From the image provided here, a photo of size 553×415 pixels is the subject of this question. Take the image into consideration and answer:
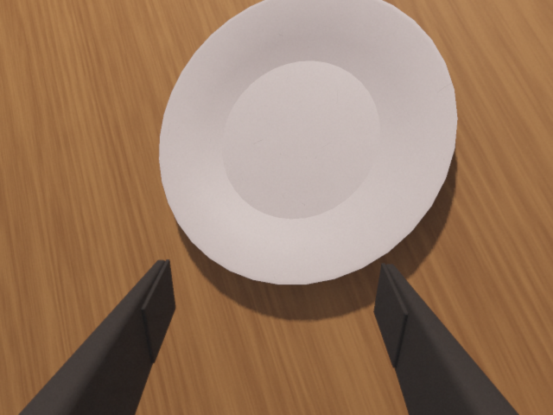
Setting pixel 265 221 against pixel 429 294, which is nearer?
pixel 429 294

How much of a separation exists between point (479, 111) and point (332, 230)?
129 millimetres

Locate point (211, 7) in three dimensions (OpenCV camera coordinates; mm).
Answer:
(-61, -186, 333)

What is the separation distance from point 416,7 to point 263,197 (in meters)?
0.185

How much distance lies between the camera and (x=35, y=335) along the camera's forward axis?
1.124 ft

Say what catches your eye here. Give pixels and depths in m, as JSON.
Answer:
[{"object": "plate", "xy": [308, 137], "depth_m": 0.279}]

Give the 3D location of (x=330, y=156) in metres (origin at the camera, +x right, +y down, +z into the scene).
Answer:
(0.041, -0.039, 0.271)

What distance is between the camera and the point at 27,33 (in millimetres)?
414

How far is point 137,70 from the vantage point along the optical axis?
351 mm

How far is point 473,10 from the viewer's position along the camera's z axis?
25.7cm

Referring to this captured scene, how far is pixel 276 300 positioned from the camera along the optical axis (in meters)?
0.271

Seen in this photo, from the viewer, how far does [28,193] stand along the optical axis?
0.375 meters

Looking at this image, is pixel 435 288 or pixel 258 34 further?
pixel 258 34

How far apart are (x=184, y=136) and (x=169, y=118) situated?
0.020m

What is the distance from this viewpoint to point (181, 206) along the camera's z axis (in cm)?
28.6

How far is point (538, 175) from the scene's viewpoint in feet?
0.749

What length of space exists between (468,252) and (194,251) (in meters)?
0.205

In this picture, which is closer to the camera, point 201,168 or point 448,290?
point 448,290
